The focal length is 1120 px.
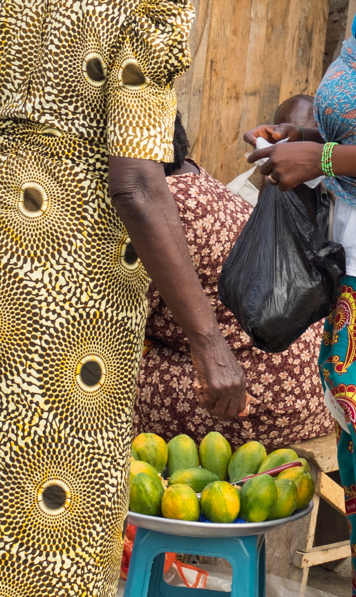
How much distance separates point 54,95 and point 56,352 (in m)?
0.51

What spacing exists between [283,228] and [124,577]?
169 cm

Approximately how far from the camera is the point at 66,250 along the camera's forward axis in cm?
224

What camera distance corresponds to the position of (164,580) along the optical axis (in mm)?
3554

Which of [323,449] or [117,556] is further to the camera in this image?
[323,449]

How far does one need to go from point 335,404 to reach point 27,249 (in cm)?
94

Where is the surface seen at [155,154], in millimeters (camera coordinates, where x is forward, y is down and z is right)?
(2167, -278, -43)

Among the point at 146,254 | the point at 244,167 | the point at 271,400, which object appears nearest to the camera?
the point at 146,254

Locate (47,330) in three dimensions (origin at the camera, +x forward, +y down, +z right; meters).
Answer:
(2.23, 0.06, -0.26)

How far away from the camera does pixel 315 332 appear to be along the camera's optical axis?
384 cm

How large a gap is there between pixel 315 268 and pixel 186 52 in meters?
0.72

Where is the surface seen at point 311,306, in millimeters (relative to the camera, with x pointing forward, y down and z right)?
(2683, 19, 319)

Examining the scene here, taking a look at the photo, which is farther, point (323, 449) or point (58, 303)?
point (323, 449)

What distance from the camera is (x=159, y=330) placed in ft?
11.9

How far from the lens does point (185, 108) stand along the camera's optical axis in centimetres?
586

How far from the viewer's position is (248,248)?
2737mm

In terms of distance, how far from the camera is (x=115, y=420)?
233 centimetres

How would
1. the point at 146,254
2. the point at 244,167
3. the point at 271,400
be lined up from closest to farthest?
the point at 146,254 < the point at 271,400 < the point at 244,167

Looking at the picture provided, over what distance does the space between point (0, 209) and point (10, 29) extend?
364mm

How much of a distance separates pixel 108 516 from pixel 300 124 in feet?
8.85

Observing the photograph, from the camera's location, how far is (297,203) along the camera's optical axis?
274cm

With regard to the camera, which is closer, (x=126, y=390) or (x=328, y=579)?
(x=126, y=390)

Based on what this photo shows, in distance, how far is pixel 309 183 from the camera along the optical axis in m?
2.82
